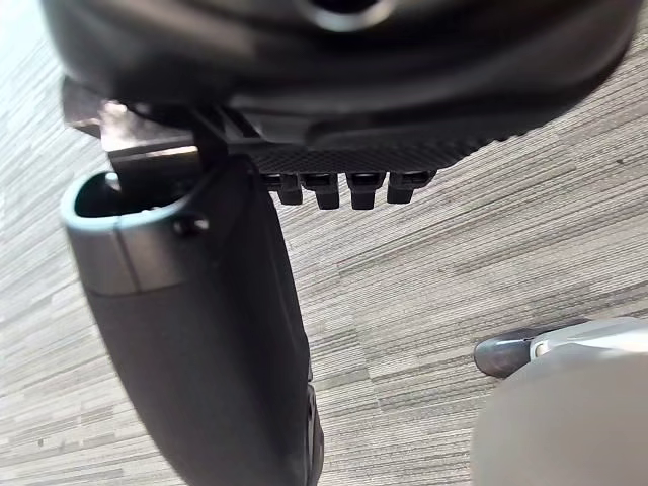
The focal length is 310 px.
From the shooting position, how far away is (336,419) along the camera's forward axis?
0.62 metres

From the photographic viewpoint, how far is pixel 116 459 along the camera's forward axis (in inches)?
32.52

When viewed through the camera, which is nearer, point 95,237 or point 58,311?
point 95,237

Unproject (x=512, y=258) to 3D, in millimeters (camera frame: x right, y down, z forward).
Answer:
(323, 19, 539)

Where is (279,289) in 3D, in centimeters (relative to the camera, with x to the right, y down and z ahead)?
(-1.0, 0.8, 6.1)

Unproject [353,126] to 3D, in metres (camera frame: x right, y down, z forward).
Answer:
(0.004, -0.021, 0.052)

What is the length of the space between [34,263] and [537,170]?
1.64 metres

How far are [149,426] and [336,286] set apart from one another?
0.62 meters

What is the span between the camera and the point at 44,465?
3.104 ft

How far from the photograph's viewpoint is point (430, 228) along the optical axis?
1.976 ft

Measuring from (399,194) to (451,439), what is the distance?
0.58m

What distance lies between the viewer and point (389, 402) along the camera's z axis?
590 mm

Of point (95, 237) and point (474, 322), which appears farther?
point (474, 322)

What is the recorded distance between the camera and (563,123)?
1.769 ft

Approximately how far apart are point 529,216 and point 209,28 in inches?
24.44

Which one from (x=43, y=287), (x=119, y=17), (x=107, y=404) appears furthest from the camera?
(x=43, y=287)

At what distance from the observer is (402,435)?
57.3cm

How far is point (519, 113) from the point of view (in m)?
0.05

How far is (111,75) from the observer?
0.141 ft

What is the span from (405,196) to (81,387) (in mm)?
1214

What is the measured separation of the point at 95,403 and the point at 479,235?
44.56 inches

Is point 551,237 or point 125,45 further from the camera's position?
point 551,237

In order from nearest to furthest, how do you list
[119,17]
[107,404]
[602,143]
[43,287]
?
[119,17]
[602,143]
[107,404]
[43,287]
